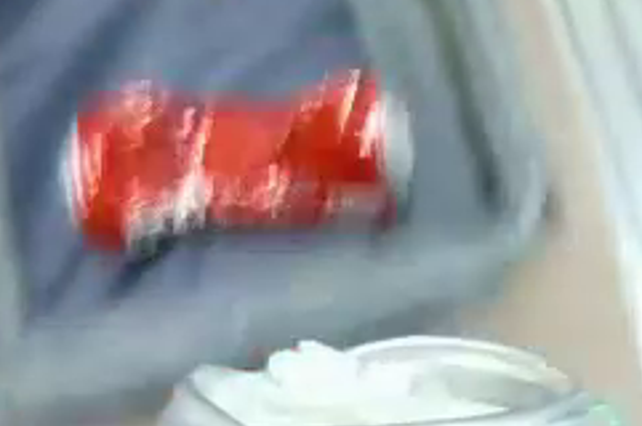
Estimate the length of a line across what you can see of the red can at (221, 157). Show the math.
Physical span ~ 12.6 cm
Opposite edges: (66, 174), (405, 137)
Span in pixels = sqrt((405 - 66)**2 + (174 - 137)**2) = 341 px
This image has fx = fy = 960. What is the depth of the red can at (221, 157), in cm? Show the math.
Depth = focal length * physical span / span in pixels = 960 * 12.6 / 341 = 35.5 cm
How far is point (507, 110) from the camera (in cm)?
32.0
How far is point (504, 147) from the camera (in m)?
0.322
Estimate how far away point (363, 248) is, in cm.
37.7
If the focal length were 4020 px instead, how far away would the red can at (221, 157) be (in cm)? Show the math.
Depth = focal length * physical span / span in pixels = 4020 * 12.6 / 341 = 148.5 cm
